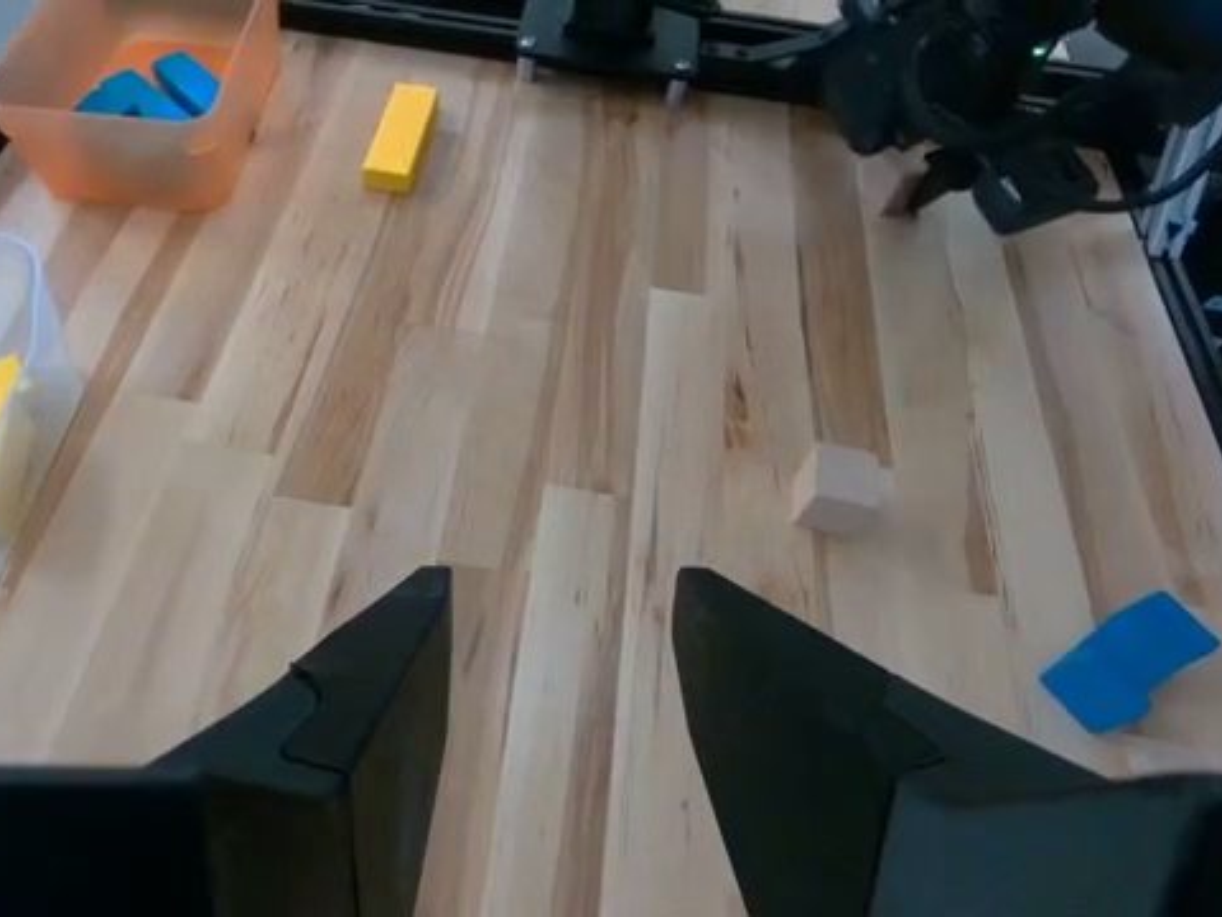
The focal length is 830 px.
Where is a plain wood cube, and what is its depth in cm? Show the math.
Pixel: (843, 482)
Edges: (794, 476), (882, 503)
Size in pixels = sqrt((882 - 794)^2 + (503 - 476)^2) = 92 px
Actual size ≈ 4.0 cm
Depth = focal length * actual size / size in pixels = 830 * 4.0 / 92 = 36.1 cm
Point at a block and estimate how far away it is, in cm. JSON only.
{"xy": [398, 151], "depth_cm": 50.4}
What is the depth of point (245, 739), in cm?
6.2
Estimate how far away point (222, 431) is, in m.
0.41
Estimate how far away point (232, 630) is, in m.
0.35
